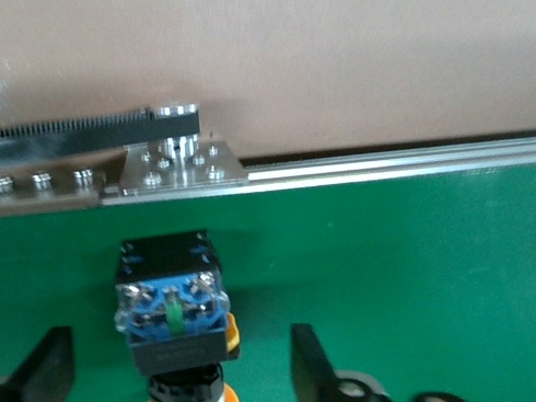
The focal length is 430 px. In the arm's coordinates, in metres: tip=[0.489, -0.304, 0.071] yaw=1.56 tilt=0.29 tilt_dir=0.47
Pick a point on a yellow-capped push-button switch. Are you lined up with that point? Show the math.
Yellow-capped push-button switch: at (175, 323)
Where the gripper would land: (183, 339)
Error right in the picture ≈ -0.003 m
Error up in the picture ≈ 0.023 m
Picture right, in the arm's axes = (cos(yaw), sin(yaw)) = (cos(1.56), sin(1.56)) = (0.011, 1.000)
Picture up, in the arm's axes = (-sin(yaw), cos(yaw)) = (-1.000, 0.011)
Move = error right · picture right + error up · picture up = -0.003 · (0.011, 1.000) + 0.023 · (-1.000, 0.011) = (-0.023, -0.003) m
New position = tip + move = (0.489, -0.304) + (-0.023, -0.003) = (0.466, -0.307) m
Distance to move = √((-0.023)² + (-0.003)²) = 0.023 m
Lined up (within 0.02 m)? 0.023 ≥ 0.02, so no
